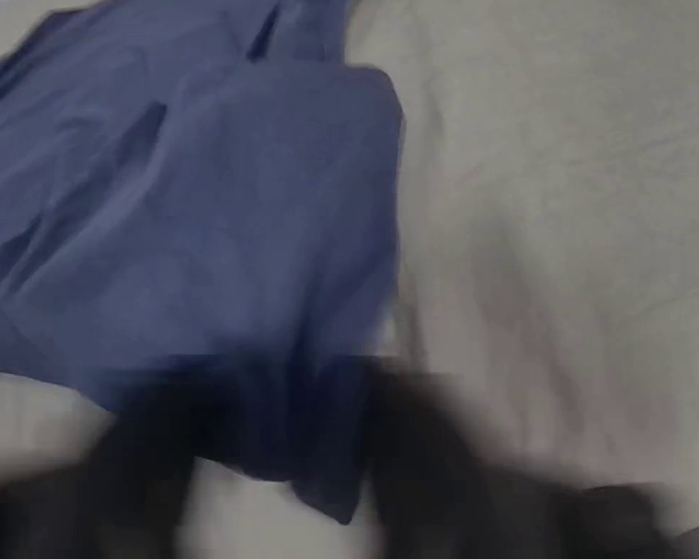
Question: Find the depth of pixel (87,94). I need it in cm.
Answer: approx. 23.8 cm

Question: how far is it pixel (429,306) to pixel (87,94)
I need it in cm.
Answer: approx. 28.1 cm

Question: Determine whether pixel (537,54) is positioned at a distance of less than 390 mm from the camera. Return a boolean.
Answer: true

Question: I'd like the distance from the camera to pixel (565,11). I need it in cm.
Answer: approx. 19.6 cm

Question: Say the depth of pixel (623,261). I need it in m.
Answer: approx. 0.133 m

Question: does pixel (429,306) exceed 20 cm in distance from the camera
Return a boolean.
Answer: false

